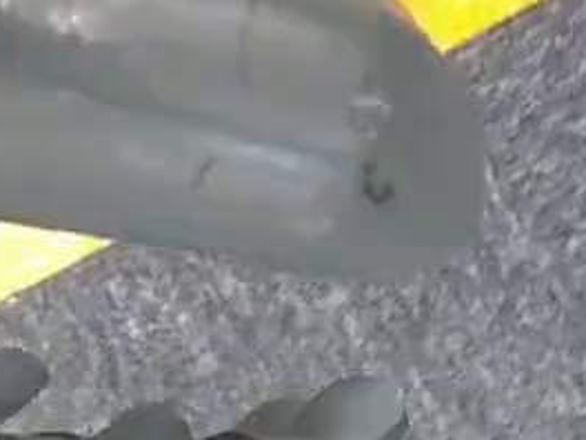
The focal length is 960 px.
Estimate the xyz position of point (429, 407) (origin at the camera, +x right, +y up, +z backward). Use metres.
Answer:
(0.087, -0.124, -0.664)

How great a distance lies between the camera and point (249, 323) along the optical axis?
2.284 ft

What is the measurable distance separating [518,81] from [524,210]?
83mm

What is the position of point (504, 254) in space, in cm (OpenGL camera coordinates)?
(13.3, -2.1, -65.0)

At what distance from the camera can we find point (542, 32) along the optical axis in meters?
0.641

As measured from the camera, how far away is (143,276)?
2.355 feet

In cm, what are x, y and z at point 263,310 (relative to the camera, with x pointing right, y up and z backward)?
(-2.4, -6.4, -69.3)

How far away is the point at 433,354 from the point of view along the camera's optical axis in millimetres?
663

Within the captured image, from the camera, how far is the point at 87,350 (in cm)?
73.0

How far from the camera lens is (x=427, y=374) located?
0.664 m

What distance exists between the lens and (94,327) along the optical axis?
28.67 inches

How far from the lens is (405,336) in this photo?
66.8 cm

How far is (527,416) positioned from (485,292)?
83 mm

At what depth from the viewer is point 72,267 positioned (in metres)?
0.733
